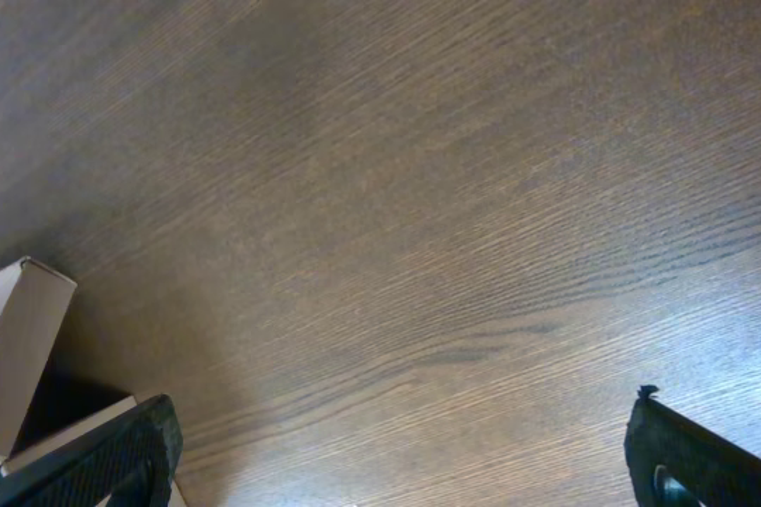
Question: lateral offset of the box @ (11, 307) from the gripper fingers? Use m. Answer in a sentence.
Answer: The lateral shift required before the jaws line up with the box @ (11, 307) is 0.269 m left.

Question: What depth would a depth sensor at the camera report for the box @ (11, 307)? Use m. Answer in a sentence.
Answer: From where the picture was taken, the box @ (11, 307) is about 0.309 m away.

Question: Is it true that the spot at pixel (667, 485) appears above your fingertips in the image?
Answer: No.

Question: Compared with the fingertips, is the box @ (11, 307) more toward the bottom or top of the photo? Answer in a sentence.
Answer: The box @ (11, 307) is closer to the top edge than the fingertips.

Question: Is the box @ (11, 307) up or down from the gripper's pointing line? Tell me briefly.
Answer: Go down.

